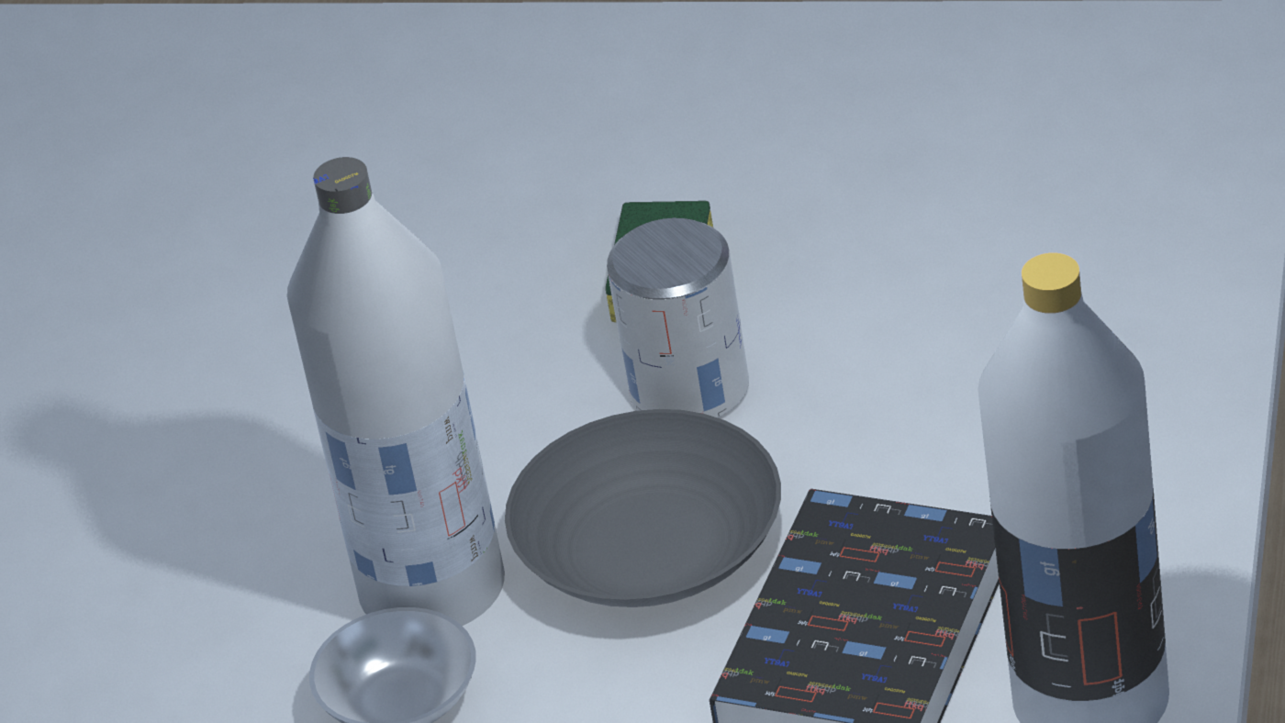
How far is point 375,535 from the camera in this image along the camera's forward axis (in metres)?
2.613

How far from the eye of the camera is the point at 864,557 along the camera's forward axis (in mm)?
2617

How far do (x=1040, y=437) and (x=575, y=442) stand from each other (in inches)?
16.89

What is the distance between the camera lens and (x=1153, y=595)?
2.473 m

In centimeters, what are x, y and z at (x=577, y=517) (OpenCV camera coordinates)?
(-3.8, 9.3, 270.8)

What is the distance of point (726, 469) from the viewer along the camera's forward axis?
2.707 m

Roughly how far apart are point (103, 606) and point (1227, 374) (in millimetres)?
688

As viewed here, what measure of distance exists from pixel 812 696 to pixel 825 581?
9.3 centimetres

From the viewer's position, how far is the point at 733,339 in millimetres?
2744

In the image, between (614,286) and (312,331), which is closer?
(312,331)

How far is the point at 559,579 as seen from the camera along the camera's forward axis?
265.6cm

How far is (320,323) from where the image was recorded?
251.5 centimetres

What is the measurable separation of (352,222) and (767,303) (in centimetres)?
42.6

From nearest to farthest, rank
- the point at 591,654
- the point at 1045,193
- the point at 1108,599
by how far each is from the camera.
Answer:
the point at 1108,599
the point at 591,654
the point at 1045,193

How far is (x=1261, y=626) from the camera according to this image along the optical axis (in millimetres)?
3552

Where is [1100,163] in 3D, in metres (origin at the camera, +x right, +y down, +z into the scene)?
(0.292, -0.126, 2.908)

